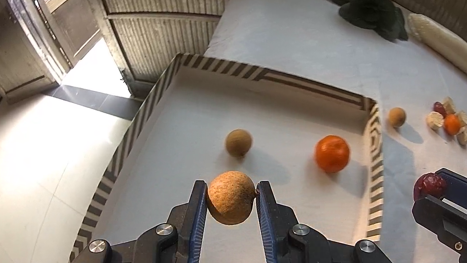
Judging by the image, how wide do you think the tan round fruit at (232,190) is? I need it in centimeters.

2.4 centimeters

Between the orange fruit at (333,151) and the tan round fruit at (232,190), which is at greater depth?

the orange fruit

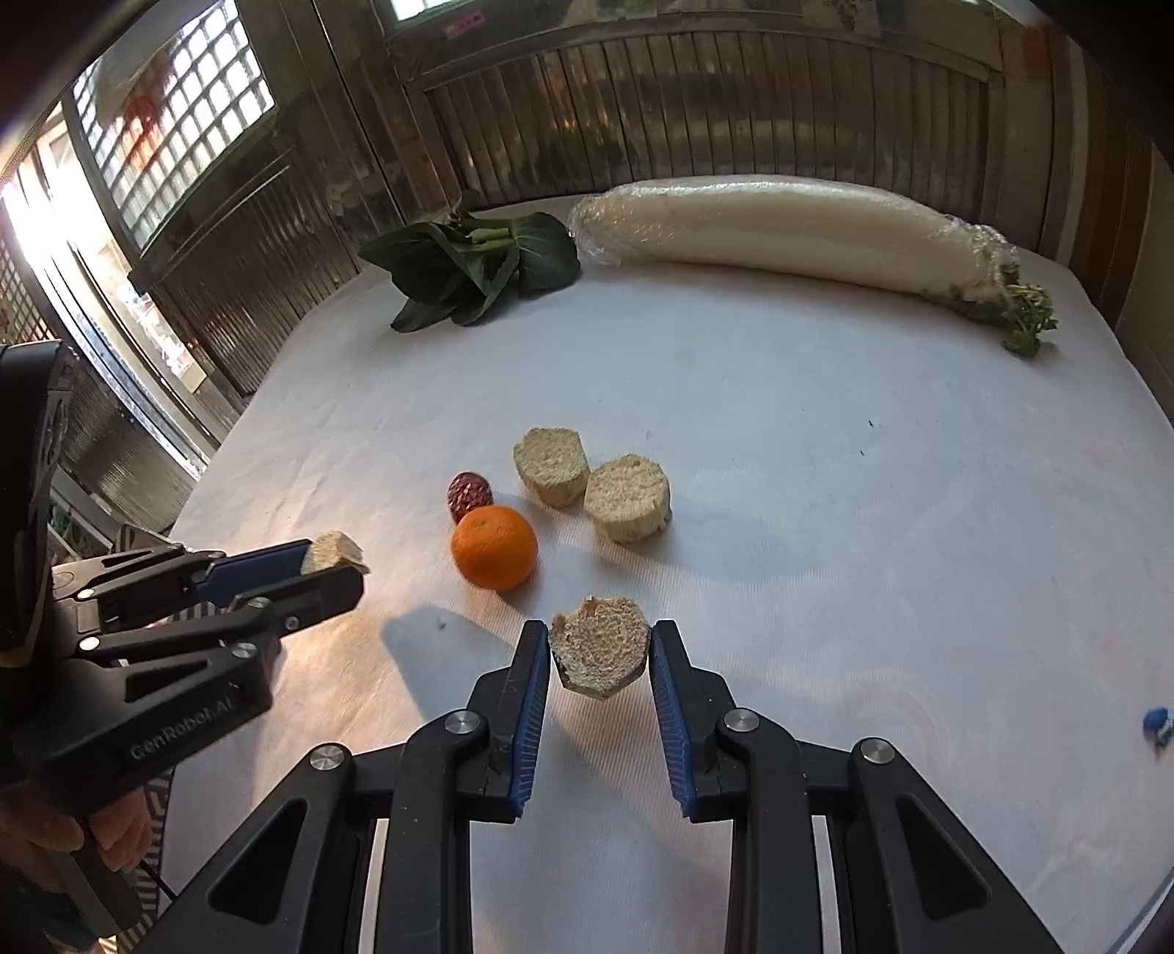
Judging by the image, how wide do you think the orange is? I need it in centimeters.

3.2 centimeters

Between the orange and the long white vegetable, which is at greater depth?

the long white vegetable

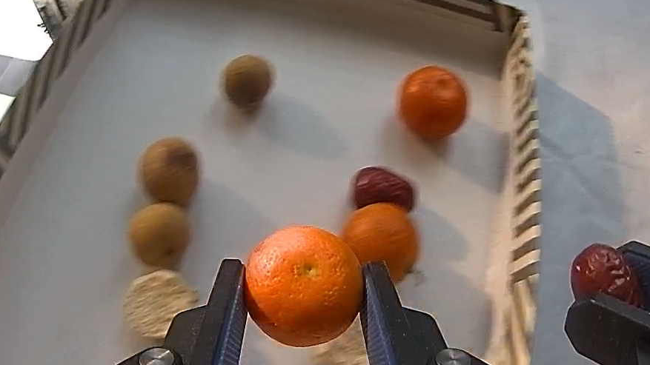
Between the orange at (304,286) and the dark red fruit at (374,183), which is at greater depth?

the dark red fruit

